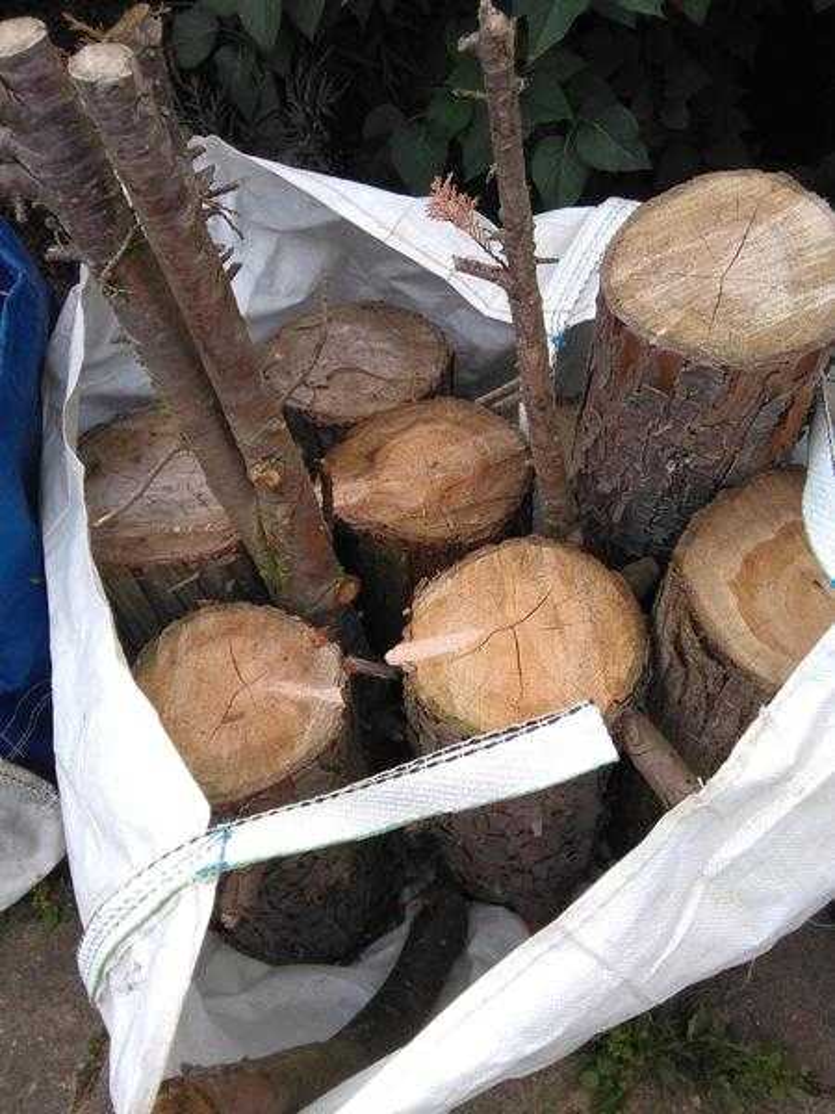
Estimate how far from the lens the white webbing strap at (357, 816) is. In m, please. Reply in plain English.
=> In camera coordinates, the white webbing strap at (357, 816) has a depth of 1.27 meters.
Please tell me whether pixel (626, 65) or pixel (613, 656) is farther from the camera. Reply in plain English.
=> Seen from the camera, of pixel (626, 65) and pixel (613, 656) the further one is pixel (626, 65).
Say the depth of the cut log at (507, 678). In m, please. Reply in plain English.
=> Measured from the camera, the cut log at (507, 678) is 1.39 meters away.
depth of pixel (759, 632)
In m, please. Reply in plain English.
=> Along the camera's viewing axis, pixel (759, 632) is 1.37 meters out.
